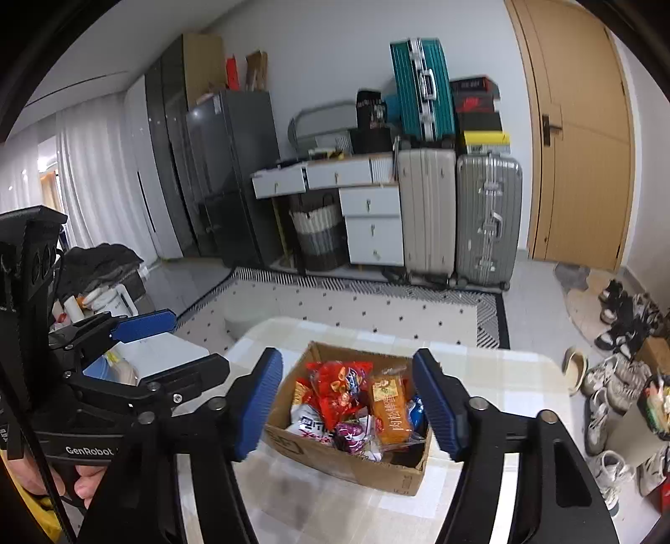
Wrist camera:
Question: What's the camera depth reading for the orange cake bar @ (391,408)? No need to be exact. Write numbers in words.
Answer: Twenty-five centimetres

Question: What distance is the spot at pixel (169,283) from the camera at? No need to be exact. Write numbers in words.
Answer: Two hundred twenty-seven centimetres

Question: Can you tell how far the spot at pixel (193,242) is from the camera? No need to be exact. Write numbers in words.
Answer: Two hundred thirty-six centimetres

Question: does the camera sit more than 50 centimetres from the spot at pixel (504,314)
Reply YES or NO.
Answer: YES

